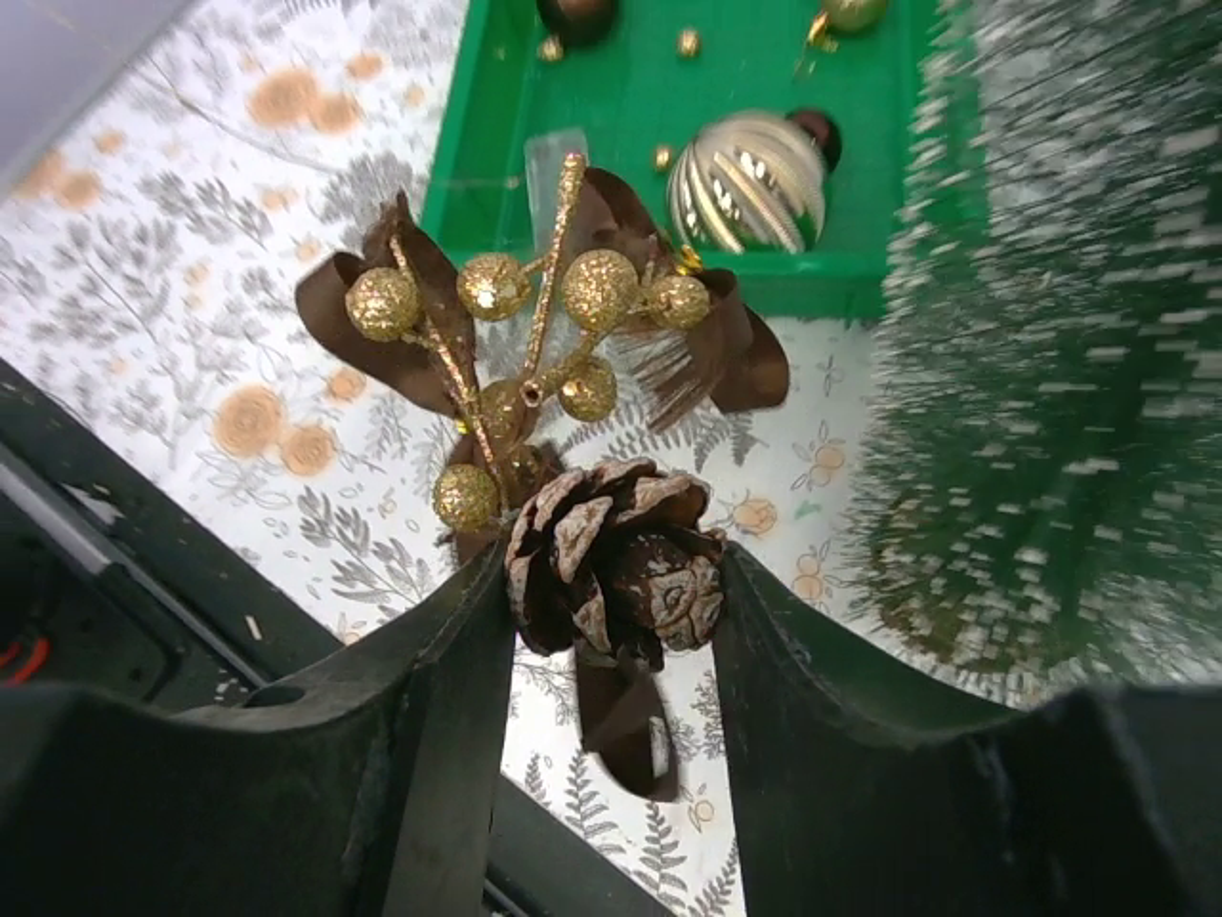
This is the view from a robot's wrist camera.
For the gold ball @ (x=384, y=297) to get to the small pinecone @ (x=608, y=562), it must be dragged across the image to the right.
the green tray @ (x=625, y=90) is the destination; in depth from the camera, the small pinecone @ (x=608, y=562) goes farther
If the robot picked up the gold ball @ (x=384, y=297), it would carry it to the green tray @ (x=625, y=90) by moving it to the right in the frame.
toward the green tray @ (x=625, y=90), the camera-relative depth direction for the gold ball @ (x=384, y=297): farther
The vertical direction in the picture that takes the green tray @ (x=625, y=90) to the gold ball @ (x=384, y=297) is down.
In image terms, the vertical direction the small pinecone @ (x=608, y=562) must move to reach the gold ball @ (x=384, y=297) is up.
